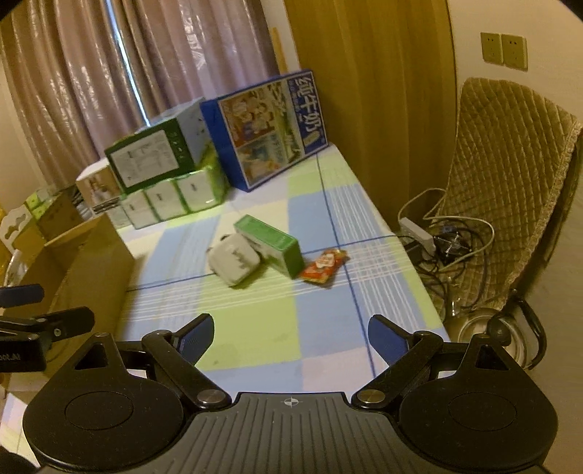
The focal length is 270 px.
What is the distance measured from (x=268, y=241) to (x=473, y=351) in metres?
0.326

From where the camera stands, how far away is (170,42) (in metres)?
1.079

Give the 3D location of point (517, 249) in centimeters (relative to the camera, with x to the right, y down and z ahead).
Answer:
(56.7, -0.8, 50.5)

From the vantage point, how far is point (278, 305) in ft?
1.190

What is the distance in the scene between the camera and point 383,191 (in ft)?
2.912

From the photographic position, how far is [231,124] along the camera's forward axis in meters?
0.518

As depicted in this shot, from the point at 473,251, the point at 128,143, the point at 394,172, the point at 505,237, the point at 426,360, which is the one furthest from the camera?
the point at 394,172

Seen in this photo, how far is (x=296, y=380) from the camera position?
27.3 centimetres

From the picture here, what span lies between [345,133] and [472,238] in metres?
0.515

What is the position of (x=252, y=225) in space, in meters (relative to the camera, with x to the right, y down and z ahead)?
(-0.057, -0.041, 0.412)

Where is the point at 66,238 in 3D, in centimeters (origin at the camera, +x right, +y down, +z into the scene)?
(-48.0, -3.1, 43.8)

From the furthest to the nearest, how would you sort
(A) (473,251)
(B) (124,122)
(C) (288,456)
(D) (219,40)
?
1. (B) (124,122)
2. (D) (219,40)
3. (A) (473,251)
4. (C) (288,456)

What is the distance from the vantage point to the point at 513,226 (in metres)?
0.512

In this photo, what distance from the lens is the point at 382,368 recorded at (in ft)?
0.855

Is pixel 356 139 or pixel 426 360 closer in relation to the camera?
pixel 426 360

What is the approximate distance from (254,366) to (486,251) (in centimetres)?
72.5

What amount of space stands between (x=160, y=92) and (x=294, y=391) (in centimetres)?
162.7

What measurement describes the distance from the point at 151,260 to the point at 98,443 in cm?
53.9

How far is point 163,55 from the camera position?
1106mm

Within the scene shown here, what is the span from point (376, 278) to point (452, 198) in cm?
63.9

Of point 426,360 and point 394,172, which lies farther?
point 394,172

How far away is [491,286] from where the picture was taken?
0.627 m

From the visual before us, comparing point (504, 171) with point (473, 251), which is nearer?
point (504, 171)
